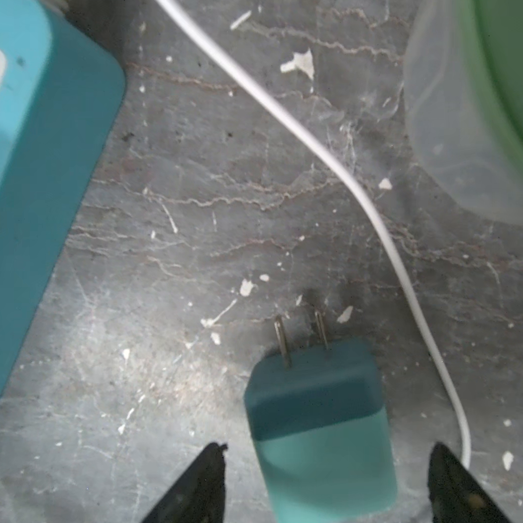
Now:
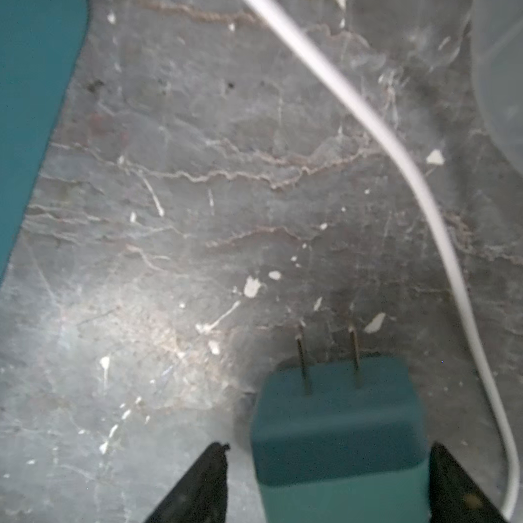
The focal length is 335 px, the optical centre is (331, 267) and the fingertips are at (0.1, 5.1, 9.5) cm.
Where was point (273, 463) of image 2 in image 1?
[264, 420]
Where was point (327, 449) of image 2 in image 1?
[306, 406]
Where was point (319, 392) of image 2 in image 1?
[298, 366]
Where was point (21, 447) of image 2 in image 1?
[51, 431]
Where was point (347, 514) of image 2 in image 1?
[323, 460]
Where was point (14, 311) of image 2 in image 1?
[54, 312]
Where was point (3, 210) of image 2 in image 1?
[55, 230]
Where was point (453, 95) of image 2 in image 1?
[395, 139]
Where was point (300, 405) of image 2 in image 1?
[283, 375]
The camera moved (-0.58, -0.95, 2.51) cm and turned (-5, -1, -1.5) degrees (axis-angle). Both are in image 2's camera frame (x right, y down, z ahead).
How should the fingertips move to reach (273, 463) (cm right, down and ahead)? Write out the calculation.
Same point in image 1: (264, 420)
Lens distortion: small
Without the rotation = (264, 420) rotated by (5, 1, 1.5) degrees = (269, 384)
Parallax in y = 384 - 463 = -79 px
Pixels from centre = 384 - 267 = 117 px
Depth = (focal length × move down - pixels from centre × move ahead) / parallax = (335 × (-0.95) - 117 × 2.51) / (-79) = (-318.25 - 293.67) / (-79) = -611.92 / (-79) = 7.7 cm
Right of the camera ≈ -1.3 cm
Down from the camera ≈ 4.2 cm
Offset = (right, down, depth) - fingertips = (-1.3, 4.2, 7.7) - (0.1, 5.1, 9.5) = (-1.4, -0.9, -1.8) cm
Between the fingers? maybe
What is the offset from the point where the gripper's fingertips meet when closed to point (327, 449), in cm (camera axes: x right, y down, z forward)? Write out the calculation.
Same point in image 1: (306, 406)
Lens distortion: small
Without the rotation = (306, 406) rotated by (5, 1, 1.5) degrees = (309, 372)
Parallax in y = 372 - 449 = -77 px
Pixels from centre = 372 - 267 = 105 px
Depth = (focal length × move down - pixels from centre × move ahead) / parallax = (335 × (-0.95) - 105 × 2.51) / (-77) = (-318.25 - 263.55) / (-77) = -581.8 / (-77) = 7.6 cm
Right of the camera ≈ -0.1 cm
Down from the camera ≈ 3.8 cm
Offset = (right, down, depth) - fingertips = (-0.1, 3.8, 7.6) - (0.1, 5.1, 9.5) = (-0.2, -1.3, -1.9) cm
Between the fingers? no
